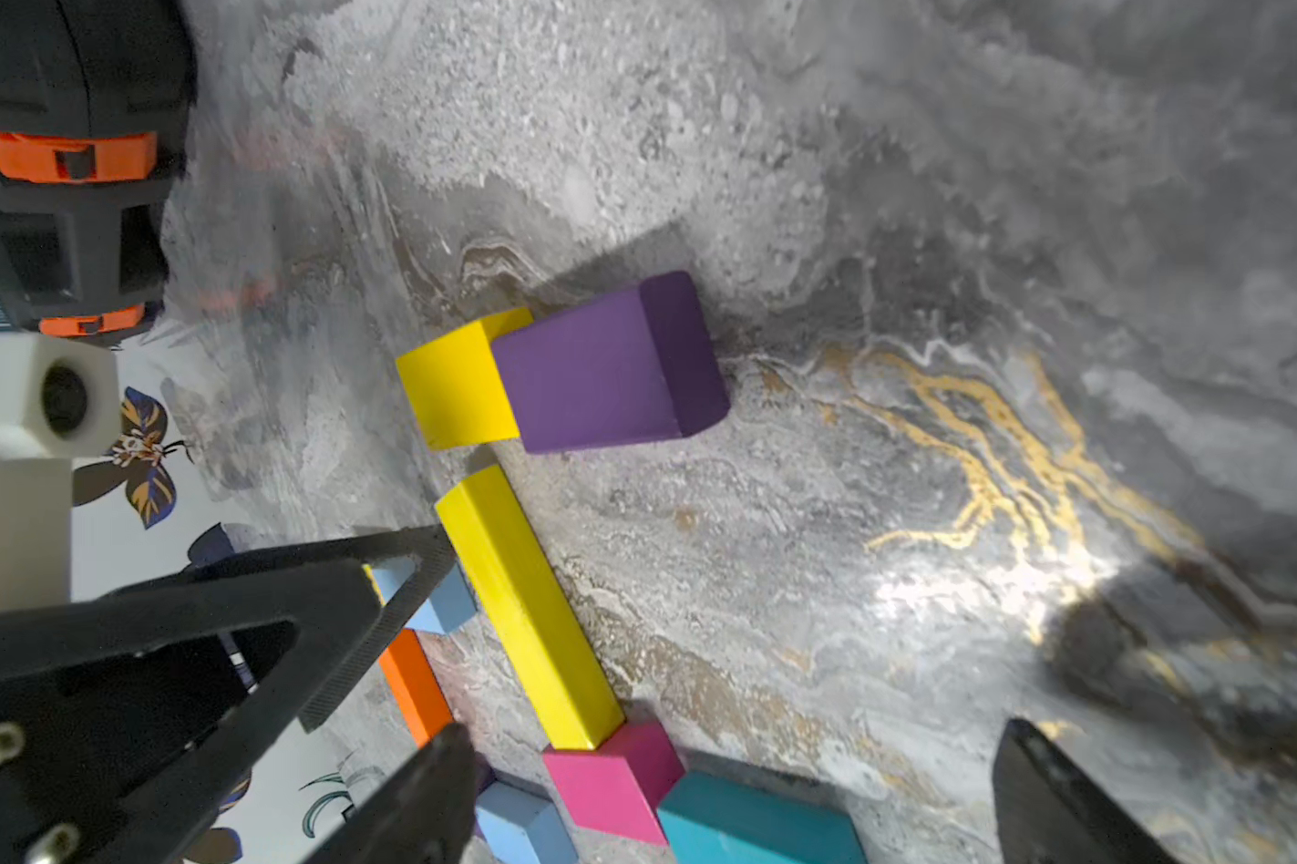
- est. distance the purple block @ (612, 370) to the magenta block @ (612, 784): 13.1 cm
- camera-to-magenta block @ (612, 784) distance: 18.9 cm
- the yellow block @ (485, 522) length estimate: 8.8 cm
